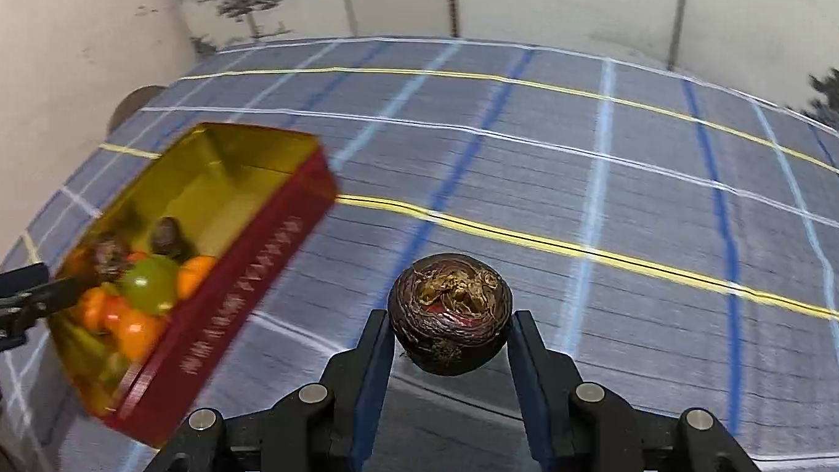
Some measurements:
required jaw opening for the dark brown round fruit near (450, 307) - 1.4 inches.
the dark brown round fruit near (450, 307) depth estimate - 4.2 inches.
